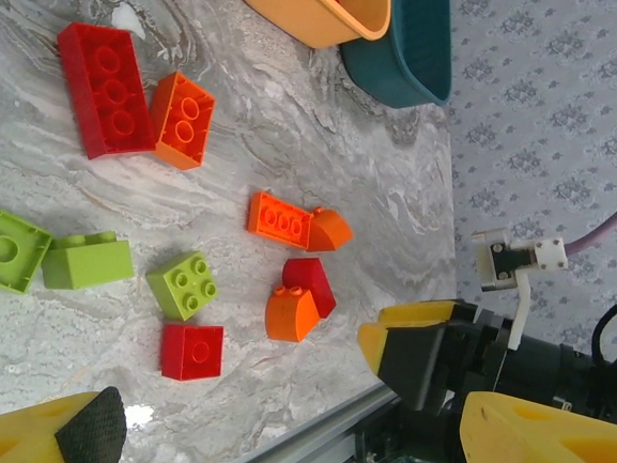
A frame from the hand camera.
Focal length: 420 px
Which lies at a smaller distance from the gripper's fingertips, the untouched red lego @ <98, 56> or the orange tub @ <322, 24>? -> The untouched red lego
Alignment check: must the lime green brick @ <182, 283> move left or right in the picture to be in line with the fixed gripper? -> Right
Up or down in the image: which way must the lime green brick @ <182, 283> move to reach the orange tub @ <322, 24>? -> Up
